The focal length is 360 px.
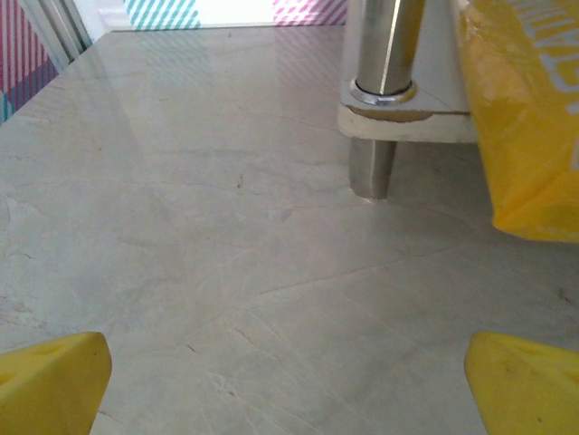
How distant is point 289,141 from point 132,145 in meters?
0.12

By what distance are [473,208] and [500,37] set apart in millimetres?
90

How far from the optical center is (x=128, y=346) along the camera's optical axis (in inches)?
6.31

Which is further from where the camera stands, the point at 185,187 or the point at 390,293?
the point at 185,187

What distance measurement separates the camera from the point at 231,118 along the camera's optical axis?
28.0 centimetres

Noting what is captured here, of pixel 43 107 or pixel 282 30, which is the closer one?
pixel 43 107

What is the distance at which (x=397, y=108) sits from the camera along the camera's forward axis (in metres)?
0.16

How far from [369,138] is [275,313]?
0.09 metres

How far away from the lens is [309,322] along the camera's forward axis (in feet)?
0.53

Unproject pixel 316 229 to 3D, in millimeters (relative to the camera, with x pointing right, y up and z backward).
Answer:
(18, -6, -198)

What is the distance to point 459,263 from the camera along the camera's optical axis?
0.582 ft

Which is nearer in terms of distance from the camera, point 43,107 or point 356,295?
point 356,295

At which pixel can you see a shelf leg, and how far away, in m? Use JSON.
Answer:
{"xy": [380, 91], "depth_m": 0.160}

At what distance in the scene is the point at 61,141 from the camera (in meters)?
0.28

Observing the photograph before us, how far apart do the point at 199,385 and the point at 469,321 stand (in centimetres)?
12.1

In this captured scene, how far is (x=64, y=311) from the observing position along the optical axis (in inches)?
6.88

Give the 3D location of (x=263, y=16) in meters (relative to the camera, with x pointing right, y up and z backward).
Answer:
(-0.023, 0.229, -0.400)

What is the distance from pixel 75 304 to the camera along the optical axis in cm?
17.7

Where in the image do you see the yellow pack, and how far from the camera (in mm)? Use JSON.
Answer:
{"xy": [525, 118], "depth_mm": 108}
